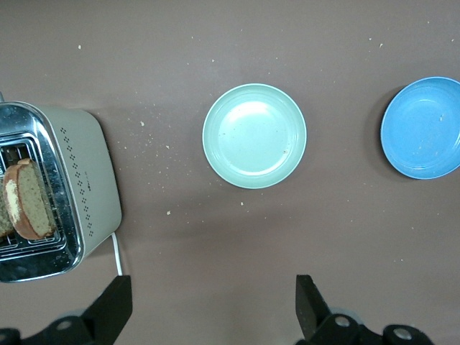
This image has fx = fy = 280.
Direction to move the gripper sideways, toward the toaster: left.
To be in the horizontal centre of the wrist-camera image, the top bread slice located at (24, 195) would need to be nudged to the right.
